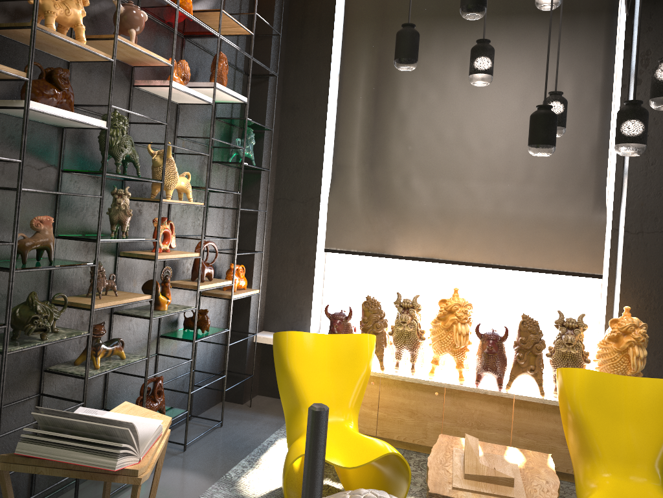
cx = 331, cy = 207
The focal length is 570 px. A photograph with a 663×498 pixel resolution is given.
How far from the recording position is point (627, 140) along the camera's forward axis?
2.40 meters

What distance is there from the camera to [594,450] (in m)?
2.96

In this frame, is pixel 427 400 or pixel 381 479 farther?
pixel 427 400

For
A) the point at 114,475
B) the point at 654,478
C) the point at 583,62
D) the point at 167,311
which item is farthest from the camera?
the point at 583,62

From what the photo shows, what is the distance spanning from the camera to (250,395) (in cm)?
468

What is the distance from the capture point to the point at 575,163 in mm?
4335

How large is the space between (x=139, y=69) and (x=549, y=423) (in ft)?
11.3

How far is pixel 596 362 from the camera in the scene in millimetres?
3698

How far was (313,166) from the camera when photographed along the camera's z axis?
16.3 ft

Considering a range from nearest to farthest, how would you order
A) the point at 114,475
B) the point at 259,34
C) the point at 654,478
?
1. the point at 114,475
2. the point at 654,478
3. the point at 259,34

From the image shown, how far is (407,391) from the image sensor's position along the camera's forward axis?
4029mm

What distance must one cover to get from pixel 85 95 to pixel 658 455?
349 cm

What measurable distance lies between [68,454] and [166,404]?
75.6 inches

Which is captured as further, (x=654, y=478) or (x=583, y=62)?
(x=583, y=62)

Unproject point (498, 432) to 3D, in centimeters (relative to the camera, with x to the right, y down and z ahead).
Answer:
(112, 150, 384)

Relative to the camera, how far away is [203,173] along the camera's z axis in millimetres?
4243

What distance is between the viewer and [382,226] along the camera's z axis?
4.76 metres

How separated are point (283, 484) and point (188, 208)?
2022 mm

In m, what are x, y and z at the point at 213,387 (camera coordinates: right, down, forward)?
(-0.95, 1.45, 4.63)

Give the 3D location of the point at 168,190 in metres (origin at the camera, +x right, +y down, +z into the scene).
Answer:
(-0.99, -0.10, 3.45)

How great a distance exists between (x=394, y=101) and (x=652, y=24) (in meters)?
1.92

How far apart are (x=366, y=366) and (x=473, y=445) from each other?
753 mm

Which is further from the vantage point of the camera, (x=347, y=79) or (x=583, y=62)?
(x=347, y=79)
